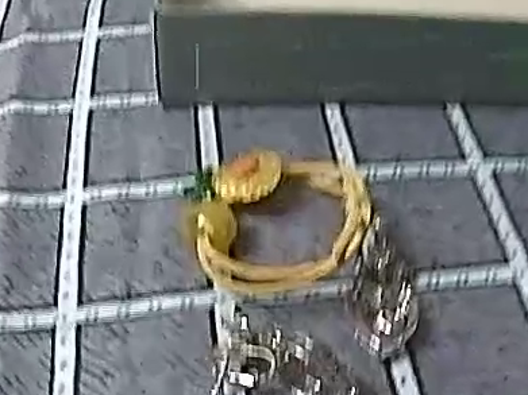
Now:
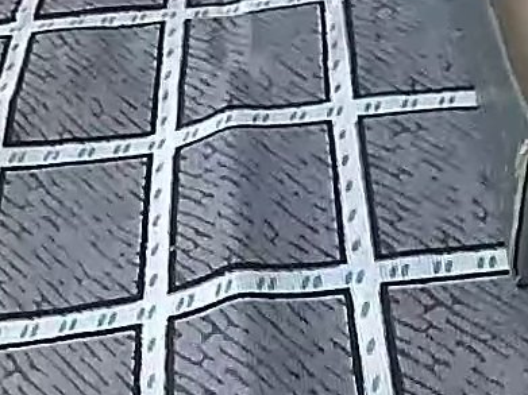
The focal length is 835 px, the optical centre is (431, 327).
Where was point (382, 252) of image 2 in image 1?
[94, 94]
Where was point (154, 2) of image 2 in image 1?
out of view
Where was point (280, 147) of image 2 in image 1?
[50, 49]
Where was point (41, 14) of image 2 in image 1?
out of view
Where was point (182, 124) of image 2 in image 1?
out of view
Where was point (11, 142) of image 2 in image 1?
out of view
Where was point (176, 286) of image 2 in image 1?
out of view
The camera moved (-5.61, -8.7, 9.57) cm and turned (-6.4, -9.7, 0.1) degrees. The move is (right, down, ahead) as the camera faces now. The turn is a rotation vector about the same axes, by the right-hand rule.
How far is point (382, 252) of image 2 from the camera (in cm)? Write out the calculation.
In image 1: (94, 94)
Lens distortion: too large to triangulate
Depth by eye: about 15.0 cm
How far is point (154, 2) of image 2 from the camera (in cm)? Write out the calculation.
In image 1: out of view, so can't triangulate
Depth by eye: about 18.9 cm
